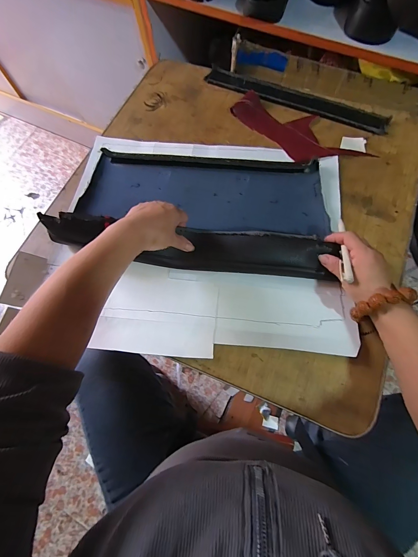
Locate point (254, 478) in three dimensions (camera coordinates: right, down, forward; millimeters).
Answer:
(38, 166, 225)

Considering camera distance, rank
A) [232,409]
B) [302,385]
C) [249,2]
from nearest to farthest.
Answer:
[302,385] < [249,2] < [232,409]

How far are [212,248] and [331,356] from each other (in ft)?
0.76

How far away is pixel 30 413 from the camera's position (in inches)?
7.65

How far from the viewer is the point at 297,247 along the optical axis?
40.2 cm

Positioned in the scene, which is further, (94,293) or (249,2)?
(249,2)

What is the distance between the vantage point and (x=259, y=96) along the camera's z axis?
547 millimetres

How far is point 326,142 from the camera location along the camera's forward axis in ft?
1.69

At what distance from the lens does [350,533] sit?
19.1 cm

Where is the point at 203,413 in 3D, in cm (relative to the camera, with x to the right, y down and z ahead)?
(-1.8, 42.3, 85.1)

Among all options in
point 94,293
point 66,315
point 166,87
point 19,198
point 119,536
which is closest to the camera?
point 119,536

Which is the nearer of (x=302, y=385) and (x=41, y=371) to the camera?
(x=41, y=371)

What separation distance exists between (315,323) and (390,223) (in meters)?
0.22

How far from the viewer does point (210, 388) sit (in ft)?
2.88

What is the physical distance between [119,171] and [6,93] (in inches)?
44.66

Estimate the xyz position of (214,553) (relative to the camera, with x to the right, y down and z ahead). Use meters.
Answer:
(0.004, 0.174, 0.172)

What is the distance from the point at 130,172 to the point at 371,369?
1.650ft

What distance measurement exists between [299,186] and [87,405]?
0.51 meters

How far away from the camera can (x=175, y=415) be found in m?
0.48

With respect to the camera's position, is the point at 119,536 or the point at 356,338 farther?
the point at 356,338

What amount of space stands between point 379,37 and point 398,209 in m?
0.32

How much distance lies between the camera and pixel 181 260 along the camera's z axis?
42.7 cm

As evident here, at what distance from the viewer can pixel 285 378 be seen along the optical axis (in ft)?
1.21
